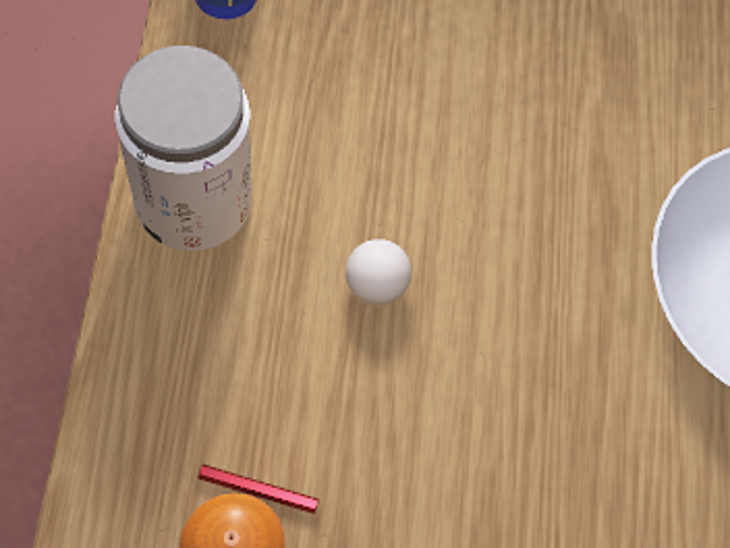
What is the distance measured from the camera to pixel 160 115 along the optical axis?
2.366 ft

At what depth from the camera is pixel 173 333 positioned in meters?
0.82

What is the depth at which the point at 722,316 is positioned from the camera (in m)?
0.84

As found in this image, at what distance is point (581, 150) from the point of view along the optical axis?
890 millimetres

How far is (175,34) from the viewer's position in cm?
90.3

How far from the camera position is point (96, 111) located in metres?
1.57

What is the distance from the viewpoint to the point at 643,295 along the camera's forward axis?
2.792 ft

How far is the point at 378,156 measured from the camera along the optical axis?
2.878ft

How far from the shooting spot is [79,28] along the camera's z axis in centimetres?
161.8
